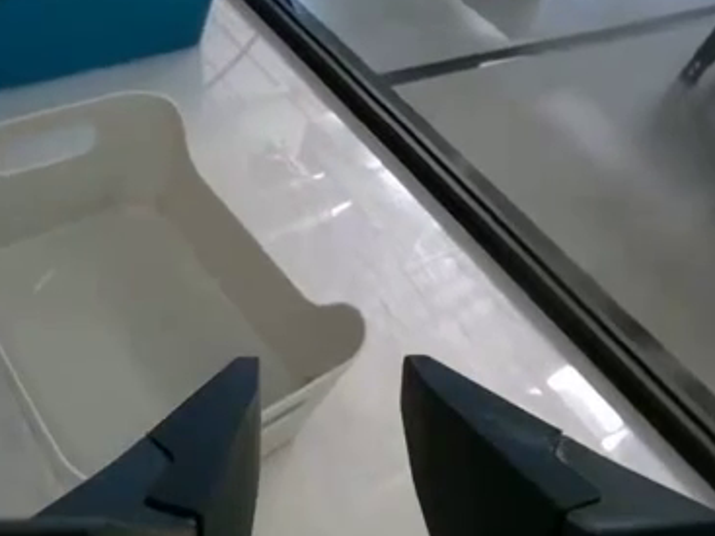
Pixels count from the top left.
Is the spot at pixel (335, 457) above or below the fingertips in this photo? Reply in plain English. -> In the photo, the spot at pixel (335, 457) is below the fingertips.
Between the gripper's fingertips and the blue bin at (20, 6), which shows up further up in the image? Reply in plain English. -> In the image, the blue bin at (20, 6) appears further up.
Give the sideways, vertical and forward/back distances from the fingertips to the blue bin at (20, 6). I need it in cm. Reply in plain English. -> For the jaws to reach the blue bin at (20, 6), they need to travel 17.6 cm to the left, 7.8 cm up and 33.3 cm forward.
